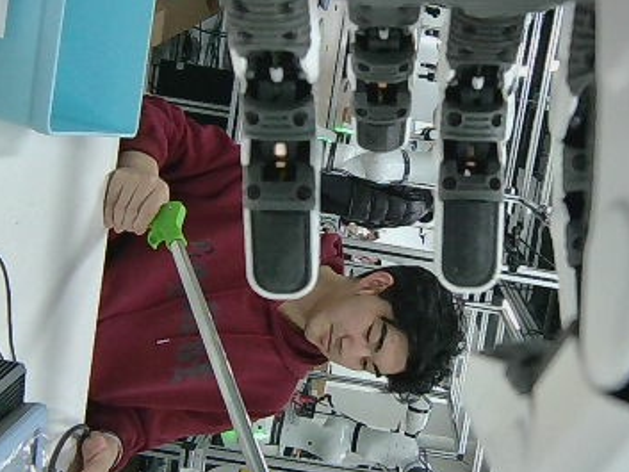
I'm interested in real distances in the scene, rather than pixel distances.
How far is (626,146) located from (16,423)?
2.596 ft

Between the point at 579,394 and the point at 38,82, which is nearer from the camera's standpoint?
the point at 579,394

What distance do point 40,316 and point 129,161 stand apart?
321 millimetres

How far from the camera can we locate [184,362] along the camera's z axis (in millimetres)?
1418

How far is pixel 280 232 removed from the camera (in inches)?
8.62

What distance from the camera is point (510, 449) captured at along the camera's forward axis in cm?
13.0

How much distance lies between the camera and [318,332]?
4.357ft

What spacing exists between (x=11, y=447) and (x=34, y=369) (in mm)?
291

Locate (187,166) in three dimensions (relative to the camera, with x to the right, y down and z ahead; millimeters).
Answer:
(-213, -118, 1420)

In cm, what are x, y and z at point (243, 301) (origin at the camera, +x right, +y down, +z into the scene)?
(-12.1, 11.3, 144.0)

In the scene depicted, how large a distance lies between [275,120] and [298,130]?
0.01 m

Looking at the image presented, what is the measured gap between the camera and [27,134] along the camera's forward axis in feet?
2.99

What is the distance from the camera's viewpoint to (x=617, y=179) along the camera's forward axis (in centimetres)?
8.8

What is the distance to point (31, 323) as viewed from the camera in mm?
1014

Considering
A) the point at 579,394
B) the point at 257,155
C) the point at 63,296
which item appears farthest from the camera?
the point at 63,296

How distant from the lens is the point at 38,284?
1.01m

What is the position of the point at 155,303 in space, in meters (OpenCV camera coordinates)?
(-0.261, 0.112, 1.405)

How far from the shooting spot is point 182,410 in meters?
1.48

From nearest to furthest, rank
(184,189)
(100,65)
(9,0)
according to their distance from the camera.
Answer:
(9,0), (100,65), (184,189)

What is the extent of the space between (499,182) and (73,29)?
72.6 centimetres

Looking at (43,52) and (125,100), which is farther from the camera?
(125,100)

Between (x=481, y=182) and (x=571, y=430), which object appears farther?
(x=481, y=182)
